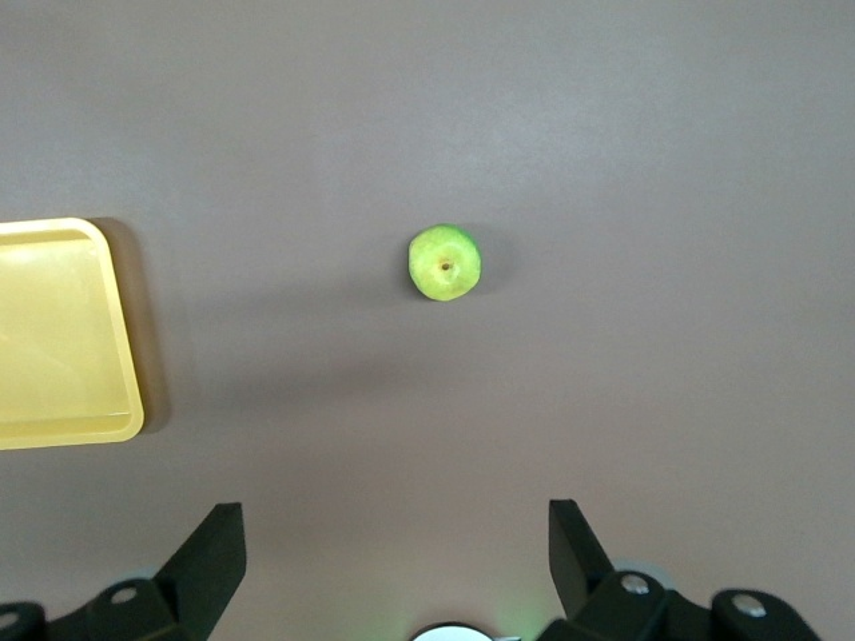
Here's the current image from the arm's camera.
How far is the apple near (x=444, y=250) laterally from where the fingertips are?
Looks like 1.1 in right.
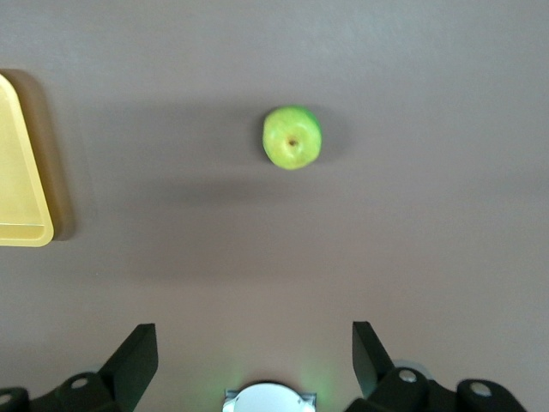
How far is the apple laterally from where the fingertips are?
Looks like 1.3 in right.
